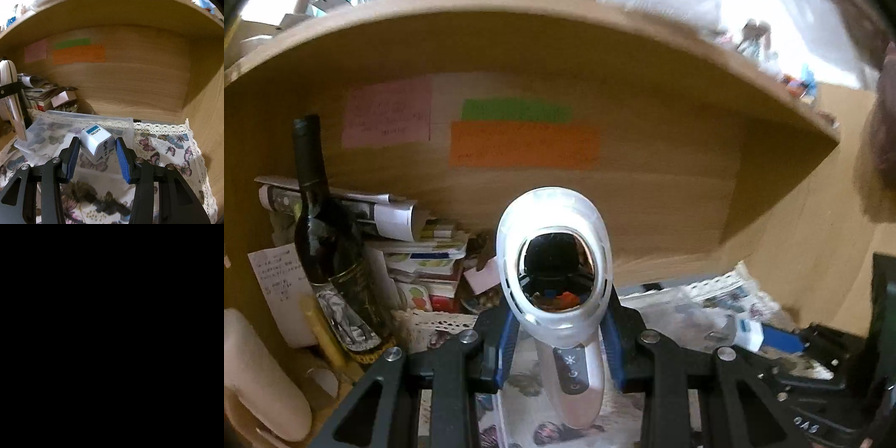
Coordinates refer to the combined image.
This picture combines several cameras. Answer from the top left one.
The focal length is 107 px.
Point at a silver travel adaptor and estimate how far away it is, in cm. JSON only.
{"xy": [98, 145], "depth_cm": 10.4}
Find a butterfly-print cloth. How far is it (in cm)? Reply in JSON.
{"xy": [168, 146], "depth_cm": 25.5}
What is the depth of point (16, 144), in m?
0.185
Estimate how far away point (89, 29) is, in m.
0.272
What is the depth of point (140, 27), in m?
0.228
